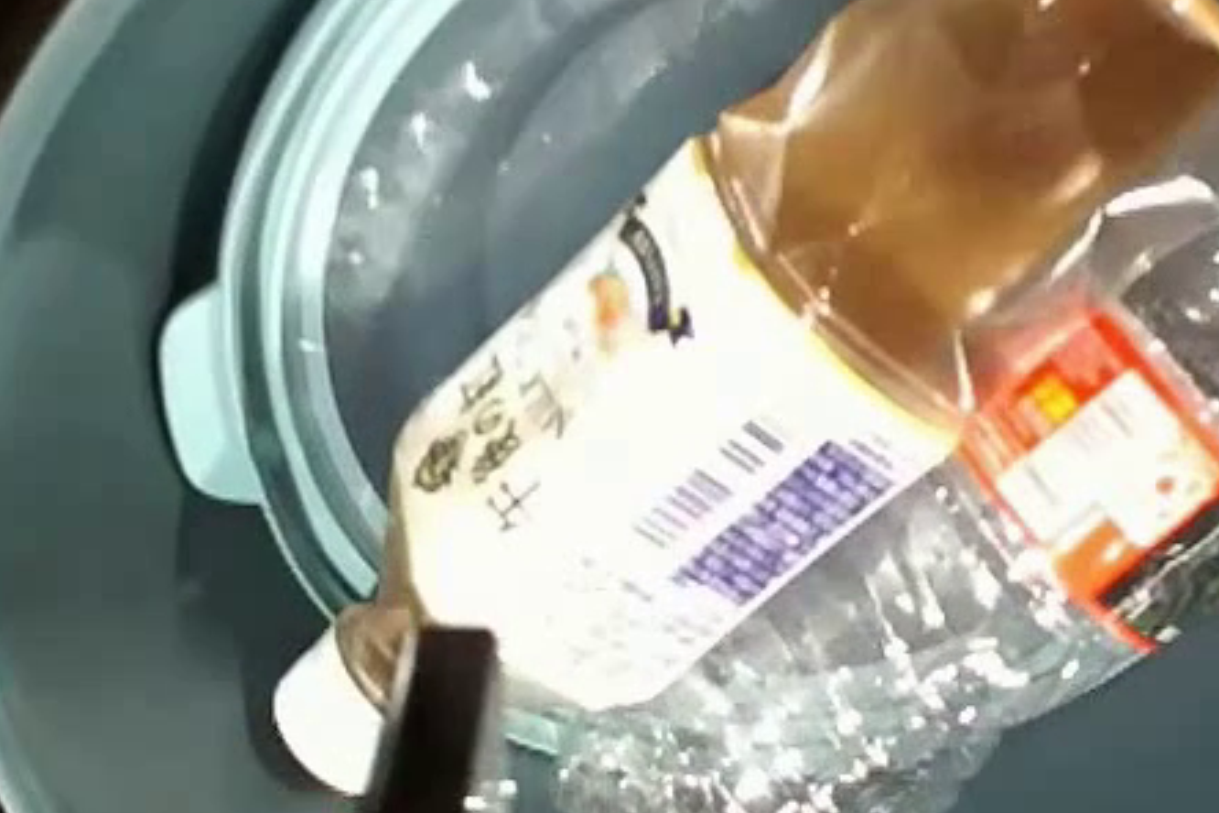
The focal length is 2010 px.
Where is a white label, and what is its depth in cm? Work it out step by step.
Location: (641, 460)
Opposite edges: (509, 322), (764, 602)
Size in the image = √((764 − 509)² + (602 − 322)²) = 379 px
Real size ≈ 6.8 cm
Distance = focal length × real size / size in the image = 2010 × 6.8 / 379 = 36.1 cm
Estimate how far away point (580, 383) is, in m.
0.340
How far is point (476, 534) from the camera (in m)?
0.346
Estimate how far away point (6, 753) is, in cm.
32.7
